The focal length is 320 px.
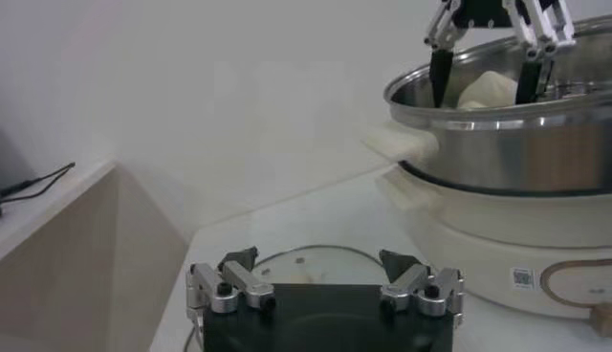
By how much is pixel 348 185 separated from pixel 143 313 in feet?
1.97

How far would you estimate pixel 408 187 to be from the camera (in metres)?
0.34

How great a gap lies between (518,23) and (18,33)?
70.3cm

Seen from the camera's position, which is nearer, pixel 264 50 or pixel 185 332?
pixel 185 332

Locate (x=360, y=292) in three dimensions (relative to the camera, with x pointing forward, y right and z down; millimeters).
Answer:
(158, 26, 58)

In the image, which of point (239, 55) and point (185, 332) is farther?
point (239, 55)

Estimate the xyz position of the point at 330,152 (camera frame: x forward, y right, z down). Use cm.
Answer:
(65.7, 4.8, -5.1)

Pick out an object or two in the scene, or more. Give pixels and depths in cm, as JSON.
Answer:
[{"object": "cover", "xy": [295, 255], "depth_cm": 50.5}]

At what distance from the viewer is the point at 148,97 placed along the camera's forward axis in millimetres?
576

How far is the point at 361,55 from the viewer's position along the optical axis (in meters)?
0.58

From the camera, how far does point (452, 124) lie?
10.27 inches

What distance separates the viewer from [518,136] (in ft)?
0.76

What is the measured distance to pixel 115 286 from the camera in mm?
737

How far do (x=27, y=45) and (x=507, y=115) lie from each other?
2.311 feet

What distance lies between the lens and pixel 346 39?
1.872 ft

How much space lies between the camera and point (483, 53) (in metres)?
0.41

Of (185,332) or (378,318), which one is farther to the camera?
(185,332)

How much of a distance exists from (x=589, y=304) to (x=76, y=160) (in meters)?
0.79
